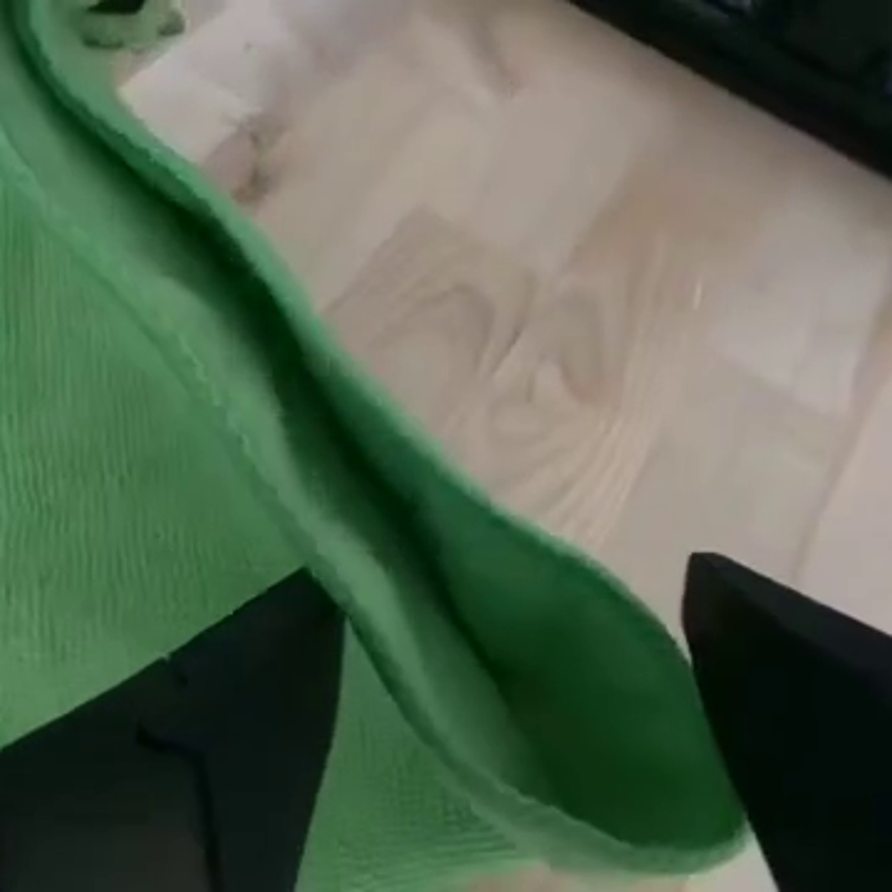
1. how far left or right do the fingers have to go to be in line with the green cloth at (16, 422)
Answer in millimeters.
106 mm left
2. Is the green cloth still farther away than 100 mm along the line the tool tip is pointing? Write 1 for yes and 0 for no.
0
